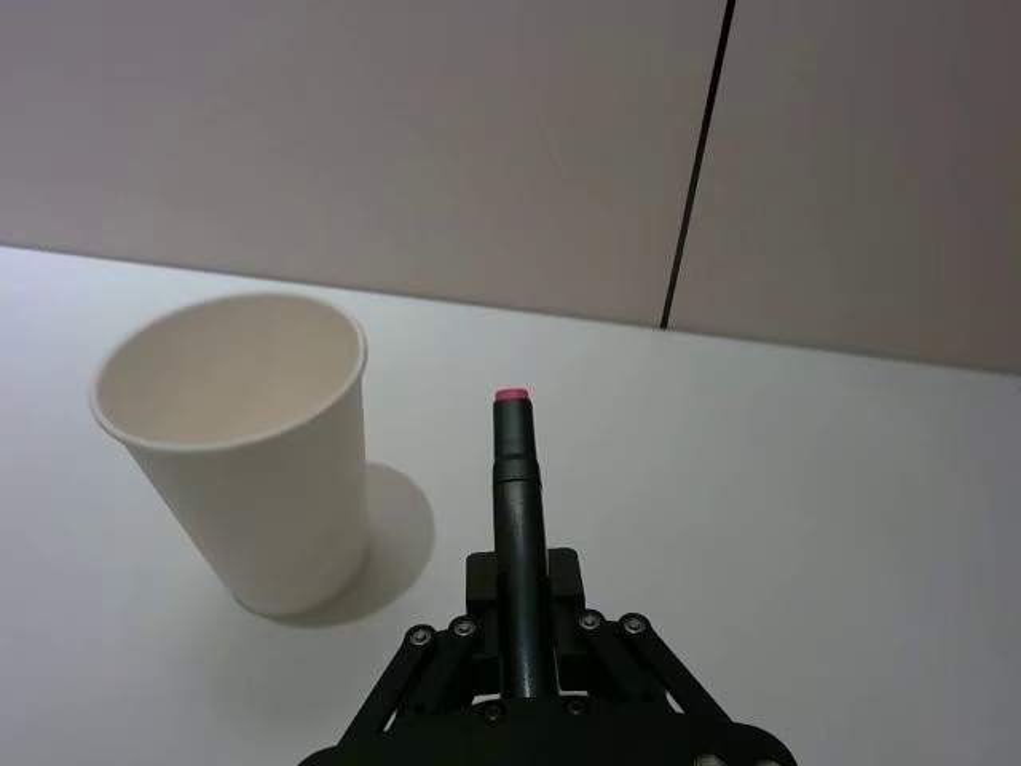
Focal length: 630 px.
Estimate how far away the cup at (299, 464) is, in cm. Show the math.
Physical size ≈ 14.6 cm
Opposite edges: (180, 311), (366, 551)
Size in pixels = √((366 − 180)² + (551 − 311)²) = 304 px
Depth = focal length × physical size ÷ size in pixels = 630 × 14.6 ÷ 304 = 30.3 cm
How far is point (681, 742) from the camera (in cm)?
10.5
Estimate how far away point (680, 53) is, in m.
0.37
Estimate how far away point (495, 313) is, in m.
0.47
